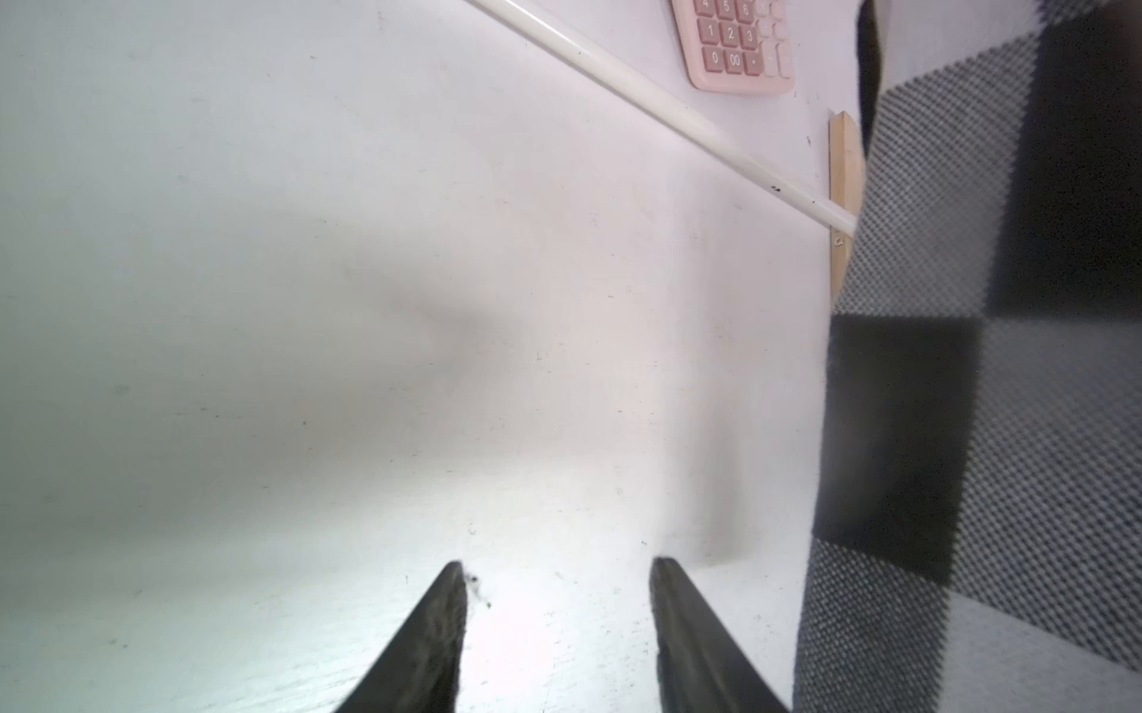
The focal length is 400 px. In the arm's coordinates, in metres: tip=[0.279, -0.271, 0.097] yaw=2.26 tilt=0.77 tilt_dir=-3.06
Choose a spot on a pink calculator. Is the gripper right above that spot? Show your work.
Pink calculator: pixel (735, 33)
Where the gripper would land: (467, 507)
Offset right in the image ≈ 0.183 m
Offset up in the image ≈ 0.288 m
Image right, in the arm's axes = (cos(yaw), sin(yaw)) = (cos(2.26), sin(2.26)) = (-0.636, 0.772)
Image up, in the arm's axes = (-sin(yaw), cos(yaw)) = (-0.772, -0.636)
Move = offset right × image right + offset up × image up = 0.183 × (-0.636, 0.772) + 0.288 × (-0.772, -0.636) = (-0.339, -0.042) m
Goal = tip + move = (0.279, -0.271) + (-0.339, -0.042) = (-0.060, -0.313) m
Distance to move = √((-0.339)² + (-0.042)²) = 0.342 m
Lined up (within 0.02 m)? 0.342 ≥ 0.02, so no
